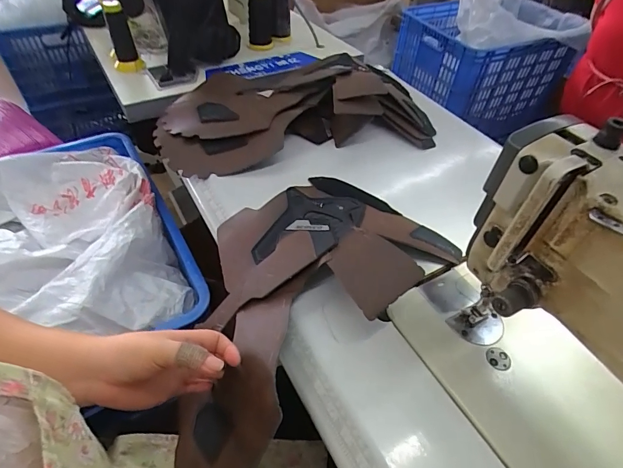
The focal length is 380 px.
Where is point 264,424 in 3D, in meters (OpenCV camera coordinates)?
(-0.043, 0.175, 0.350)

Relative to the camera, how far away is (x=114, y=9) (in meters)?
0.702

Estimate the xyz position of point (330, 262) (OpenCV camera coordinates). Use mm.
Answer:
(21, 31, 417)

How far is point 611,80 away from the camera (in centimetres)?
99.9

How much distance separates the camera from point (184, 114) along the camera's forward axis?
2.133ft

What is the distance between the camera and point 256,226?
1.623ft

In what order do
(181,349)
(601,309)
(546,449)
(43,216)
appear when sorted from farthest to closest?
(43,216), (546,449), (181,349), (601,309)

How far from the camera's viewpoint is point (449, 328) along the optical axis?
42.8cm

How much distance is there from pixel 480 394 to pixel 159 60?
0.790 meters

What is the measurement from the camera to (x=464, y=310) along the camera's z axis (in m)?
0.436

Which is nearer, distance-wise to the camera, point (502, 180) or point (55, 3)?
point (502, 180)

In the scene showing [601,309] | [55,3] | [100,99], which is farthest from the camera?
[100,99]

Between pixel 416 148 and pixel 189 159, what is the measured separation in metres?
0.374

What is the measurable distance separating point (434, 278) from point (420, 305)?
45mm

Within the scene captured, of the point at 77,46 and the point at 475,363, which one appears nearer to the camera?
the point at 475,363

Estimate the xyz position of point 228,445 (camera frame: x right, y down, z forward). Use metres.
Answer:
(-0.082, 0.208, 0.376)

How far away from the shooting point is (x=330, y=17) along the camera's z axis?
1.763m

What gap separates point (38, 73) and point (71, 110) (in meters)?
0.152

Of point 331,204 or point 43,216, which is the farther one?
point 43,216

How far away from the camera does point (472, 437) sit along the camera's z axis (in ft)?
1.178

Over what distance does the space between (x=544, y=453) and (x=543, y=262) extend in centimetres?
20.4

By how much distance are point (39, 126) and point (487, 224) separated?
1249 millimetres

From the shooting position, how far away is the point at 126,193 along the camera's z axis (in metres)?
0.713
